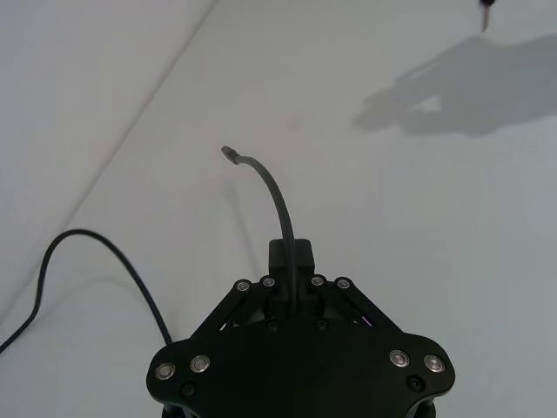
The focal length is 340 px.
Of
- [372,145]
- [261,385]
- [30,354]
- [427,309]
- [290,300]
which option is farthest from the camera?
[30,354]

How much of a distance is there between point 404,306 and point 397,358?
98 mm

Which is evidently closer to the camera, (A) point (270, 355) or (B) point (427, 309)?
(A) point (270, 355)

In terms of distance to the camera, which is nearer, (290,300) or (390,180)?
(290,300)

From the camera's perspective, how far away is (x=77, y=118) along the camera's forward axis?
0.40 m

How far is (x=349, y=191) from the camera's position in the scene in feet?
0.81

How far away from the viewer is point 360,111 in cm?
28.4

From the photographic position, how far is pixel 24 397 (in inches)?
11.09

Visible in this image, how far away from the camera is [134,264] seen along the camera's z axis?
30.9 cm

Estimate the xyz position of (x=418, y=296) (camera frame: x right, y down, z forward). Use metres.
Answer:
(0.077, 0.046, 0.190)

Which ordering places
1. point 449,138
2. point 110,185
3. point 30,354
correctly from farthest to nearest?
1. point 110,185
2. point 30,354
3. point 449,138

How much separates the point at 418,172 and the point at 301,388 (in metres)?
0.18

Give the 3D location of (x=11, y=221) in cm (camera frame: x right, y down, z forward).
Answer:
(-28.1, 0.9, 35.7)

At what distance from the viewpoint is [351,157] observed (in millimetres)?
263

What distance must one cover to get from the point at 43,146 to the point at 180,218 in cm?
19.6

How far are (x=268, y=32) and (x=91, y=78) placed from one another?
22.3 cm

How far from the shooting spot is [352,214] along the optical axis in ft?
0.78

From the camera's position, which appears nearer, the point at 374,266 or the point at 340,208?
the point at 374,266

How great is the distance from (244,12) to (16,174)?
0.36 m

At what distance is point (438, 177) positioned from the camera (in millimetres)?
222

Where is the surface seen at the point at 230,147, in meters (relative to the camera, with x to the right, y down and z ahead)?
(-0.046, -0.062, 0.328)

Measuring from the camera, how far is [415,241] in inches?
8.13

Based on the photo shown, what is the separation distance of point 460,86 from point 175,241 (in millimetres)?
259
